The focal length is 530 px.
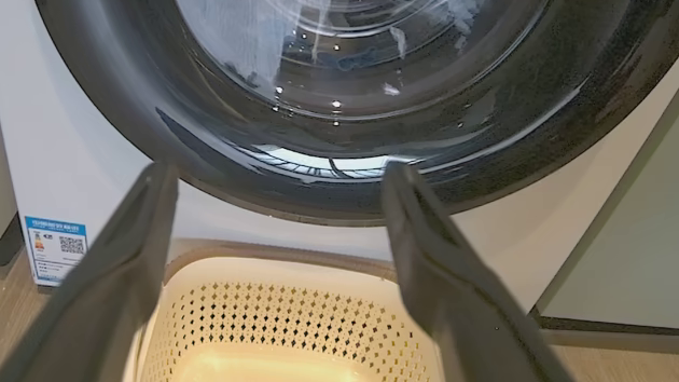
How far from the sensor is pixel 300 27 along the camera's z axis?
0.422 meters

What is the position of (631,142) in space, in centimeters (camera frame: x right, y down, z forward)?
(26.2, -4.5, 50.1)

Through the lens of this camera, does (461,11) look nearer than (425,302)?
No

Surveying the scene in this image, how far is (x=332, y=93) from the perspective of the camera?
1.524ft

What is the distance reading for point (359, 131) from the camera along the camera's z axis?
0.469 metres

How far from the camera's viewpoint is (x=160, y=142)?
1.448ft

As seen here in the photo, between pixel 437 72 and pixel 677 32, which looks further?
pixel 437 72

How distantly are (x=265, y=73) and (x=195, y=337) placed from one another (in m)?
0.330

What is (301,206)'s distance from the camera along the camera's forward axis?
49.0cm

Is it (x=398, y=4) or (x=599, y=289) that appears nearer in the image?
(x=398, y=4)

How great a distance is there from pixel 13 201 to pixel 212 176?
27.4cm

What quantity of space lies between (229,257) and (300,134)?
17.6 cm

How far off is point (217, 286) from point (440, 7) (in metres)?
0.374

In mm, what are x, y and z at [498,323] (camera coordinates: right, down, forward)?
(19, 16, 70)

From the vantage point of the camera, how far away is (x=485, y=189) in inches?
18.70

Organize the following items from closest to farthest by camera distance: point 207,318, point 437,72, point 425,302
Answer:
point 425,302 → point 437,72 → point 207,318

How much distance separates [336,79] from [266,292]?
26.9 cm

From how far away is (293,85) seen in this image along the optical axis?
460 millimetres

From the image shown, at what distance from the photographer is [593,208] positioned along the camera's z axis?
1.830 ft

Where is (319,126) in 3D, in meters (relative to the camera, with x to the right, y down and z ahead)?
(-0.018, -0.057, 0.472)

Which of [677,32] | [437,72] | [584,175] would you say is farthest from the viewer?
[584,175]

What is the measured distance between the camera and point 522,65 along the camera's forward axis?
415mm

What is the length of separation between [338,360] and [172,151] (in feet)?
1.110
